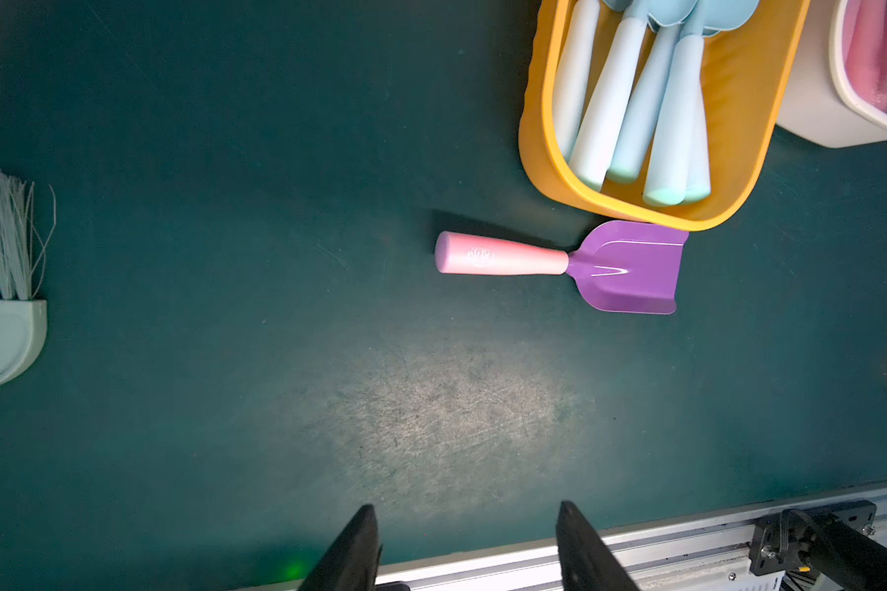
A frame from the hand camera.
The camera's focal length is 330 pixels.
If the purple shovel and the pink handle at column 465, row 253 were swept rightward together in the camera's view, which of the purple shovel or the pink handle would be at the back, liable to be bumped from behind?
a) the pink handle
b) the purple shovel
a) the pink handle
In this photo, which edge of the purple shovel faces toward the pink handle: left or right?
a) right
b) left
b) left
